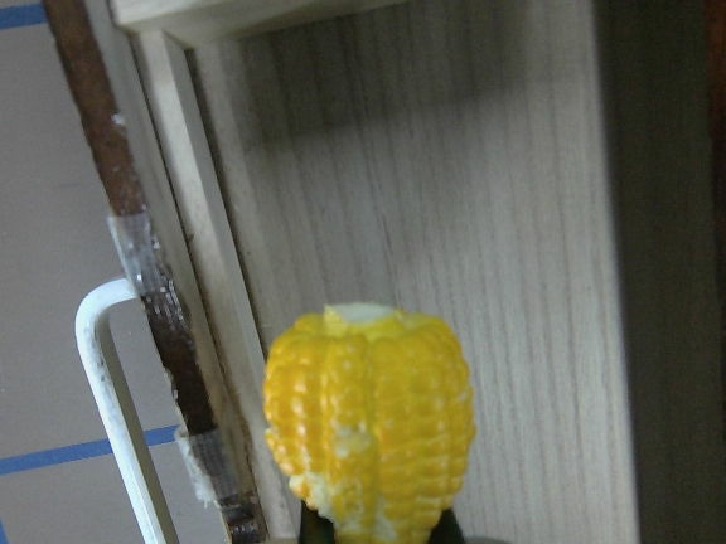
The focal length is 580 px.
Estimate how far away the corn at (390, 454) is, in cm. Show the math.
Actual span ~ 4.2 cm
Opposite edges: (274, 454), (466, 454)
Apparent span = 466 - 274 = 192 px
Distance = focal length * actual span / apparent span = 580 * 4.2 / 192 = 12.7 cm
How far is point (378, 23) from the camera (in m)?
0.20
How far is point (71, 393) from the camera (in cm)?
34.4
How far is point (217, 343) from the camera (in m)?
0.18
